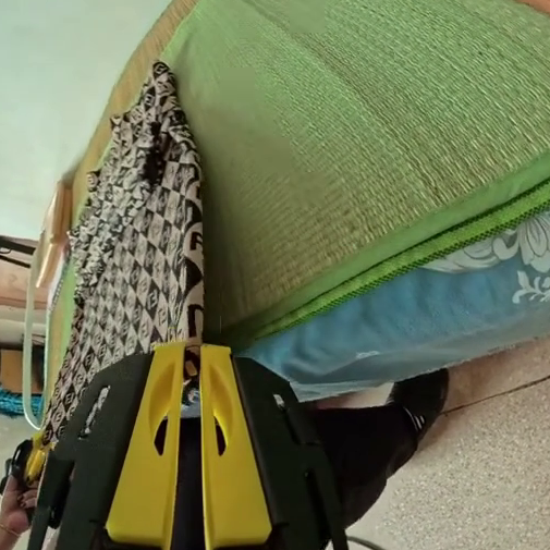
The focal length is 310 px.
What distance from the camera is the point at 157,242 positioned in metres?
0.478

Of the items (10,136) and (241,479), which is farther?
(10,136)

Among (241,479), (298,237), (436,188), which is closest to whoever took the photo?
(241,479)

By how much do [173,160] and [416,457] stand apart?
2.927 feet

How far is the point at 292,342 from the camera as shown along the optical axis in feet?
0.957

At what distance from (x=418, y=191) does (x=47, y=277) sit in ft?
5.031

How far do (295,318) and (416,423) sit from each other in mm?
594

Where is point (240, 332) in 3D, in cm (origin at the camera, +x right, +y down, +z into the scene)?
(-3.5, 5.9, 31.2)

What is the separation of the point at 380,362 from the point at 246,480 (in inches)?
12.43

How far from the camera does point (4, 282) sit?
179.6 centimetres

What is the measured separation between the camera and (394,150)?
0.793 ft

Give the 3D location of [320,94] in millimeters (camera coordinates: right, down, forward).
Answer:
(58, -195, 315)

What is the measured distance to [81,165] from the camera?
3.967 ft

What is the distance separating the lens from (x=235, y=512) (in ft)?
0.177

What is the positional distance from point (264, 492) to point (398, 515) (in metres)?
0.919

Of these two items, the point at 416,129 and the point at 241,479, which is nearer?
the point at 241,479

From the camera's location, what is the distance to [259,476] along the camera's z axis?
0.210ft

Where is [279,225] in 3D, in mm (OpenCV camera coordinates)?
(5, -49, 314)

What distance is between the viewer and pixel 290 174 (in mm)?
320

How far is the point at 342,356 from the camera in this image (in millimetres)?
307

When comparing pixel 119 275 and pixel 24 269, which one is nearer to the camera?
pixel 119 275

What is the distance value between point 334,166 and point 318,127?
0.184 feet

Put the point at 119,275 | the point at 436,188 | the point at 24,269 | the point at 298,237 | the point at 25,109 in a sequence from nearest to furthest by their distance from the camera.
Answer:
the point at 436,188 < the point at 298,237 < the point at 119,275 < the point at 25,109 < the point at 24,269
